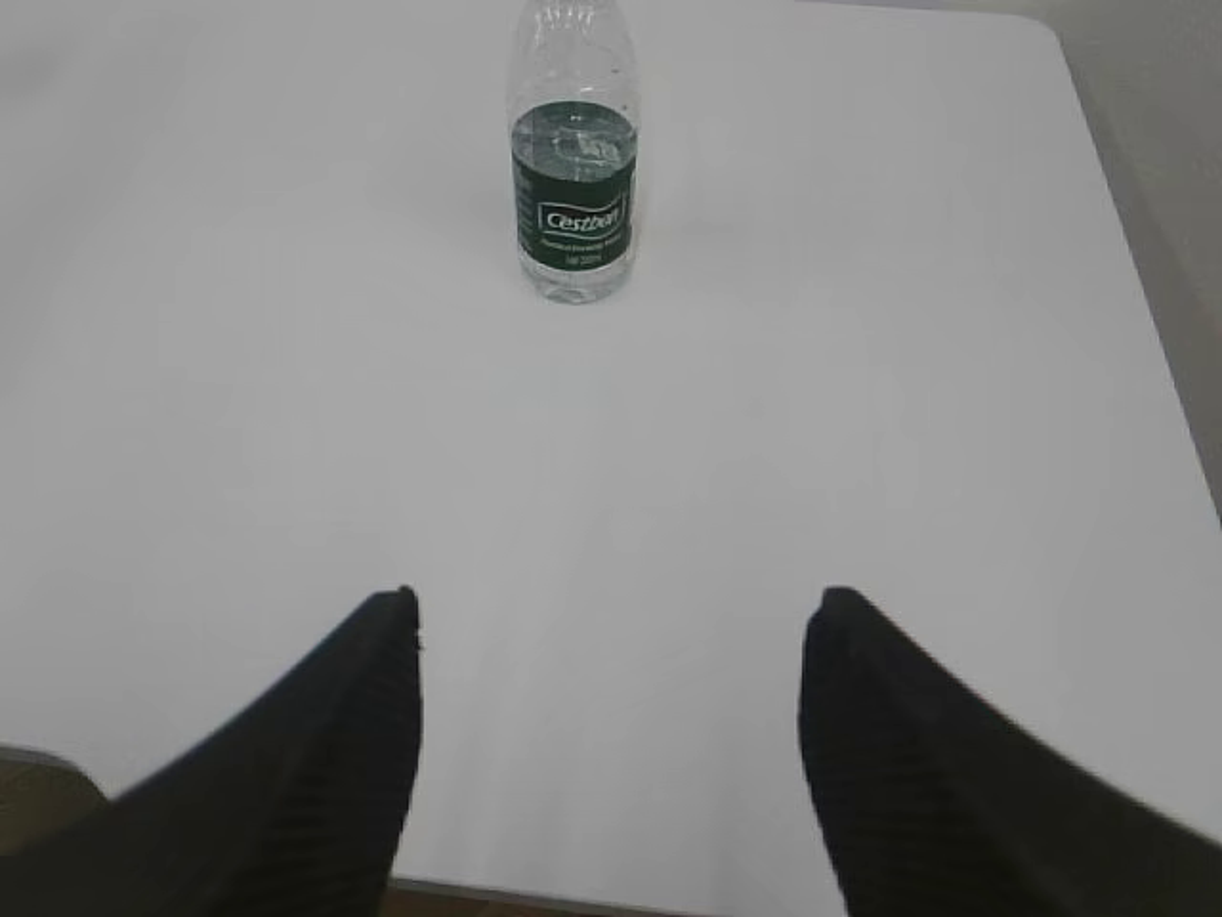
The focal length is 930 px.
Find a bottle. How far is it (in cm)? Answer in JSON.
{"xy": [575, 96], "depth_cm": 39.8}
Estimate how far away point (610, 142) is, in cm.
41.1
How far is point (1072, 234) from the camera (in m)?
0.52
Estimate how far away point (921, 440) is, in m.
0.43
